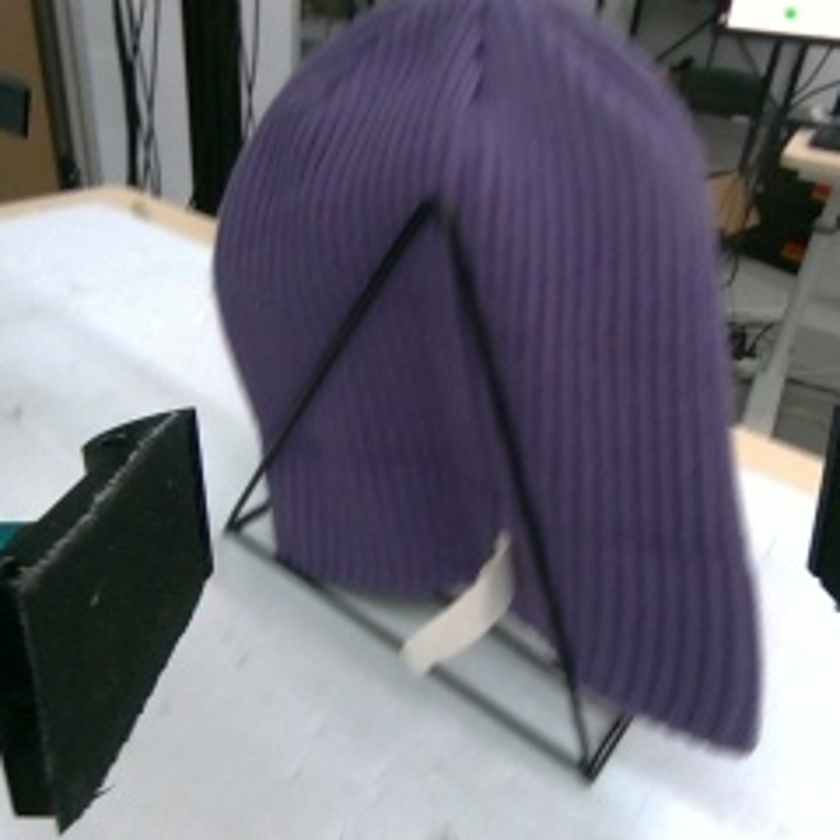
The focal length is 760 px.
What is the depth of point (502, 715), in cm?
28.0
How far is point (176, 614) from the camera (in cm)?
9.1
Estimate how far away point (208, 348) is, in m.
0.501
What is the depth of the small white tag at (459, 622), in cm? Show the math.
Physical size ≈ 4.9 cm
Opposite edges: (414, 673), (512, 564)
Size in the image = √((512 - 414)² + (673 - 564)²) = 147 px
Distance from the camera = focal length · physical size / size in the image = 760 · 4.9 / 147 = 25.3 cm
